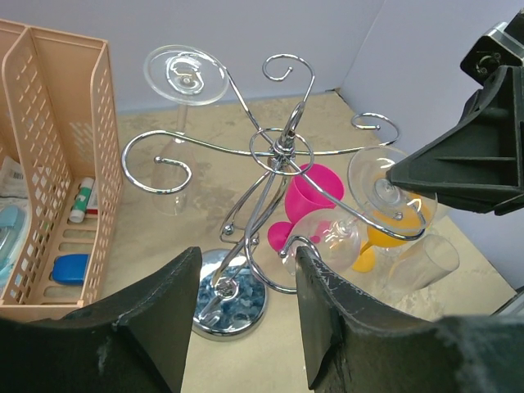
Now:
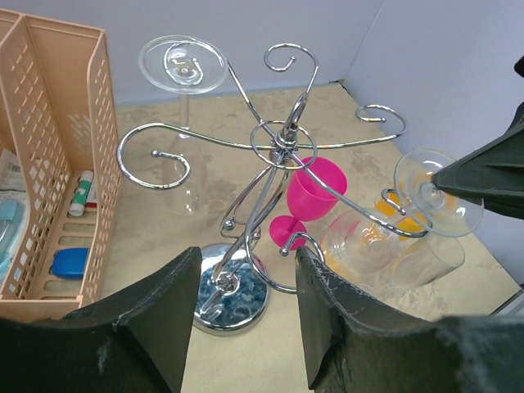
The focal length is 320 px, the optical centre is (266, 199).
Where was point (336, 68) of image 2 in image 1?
[332, 77]
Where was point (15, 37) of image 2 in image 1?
[21, 48]
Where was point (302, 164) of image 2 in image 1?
[299, 170]
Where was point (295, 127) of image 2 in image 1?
[293, 134]
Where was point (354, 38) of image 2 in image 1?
[350, 48]
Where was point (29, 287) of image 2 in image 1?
[29, 293]
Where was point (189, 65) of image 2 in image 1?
[191, 76]
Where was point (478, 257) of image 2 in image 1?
[474, 262]
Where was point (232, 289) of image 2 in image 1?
[231, 294]
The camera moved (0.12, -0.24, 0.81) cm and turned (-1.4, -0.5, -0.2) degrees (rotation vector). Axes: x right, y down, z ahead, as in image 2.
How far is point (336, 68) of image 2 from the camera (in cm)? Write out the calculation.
Same point in image 1: (332, 77)
Lens distortion: small
With the camera's turn undone = (332, 77) rotated by (1.4, 0.5, 0.2) degrees = (336, 68)
Shift in x = 336 − 336 = 0 px, too small to triangulate
Depth by eye ≈ 96.2 cm
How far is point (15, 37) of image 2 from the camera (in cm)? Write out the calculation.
Same point in image 1: (21, 48)
Lens distortion: small
With the camera's turn undone = (21, 48) rotated by (1.4, 0.5, 0.2) degrees = (23, 39)
Shift in x = 23 − 15 = 8 px, too small to triangulate
Depth by eye ≈ 33.3 cm
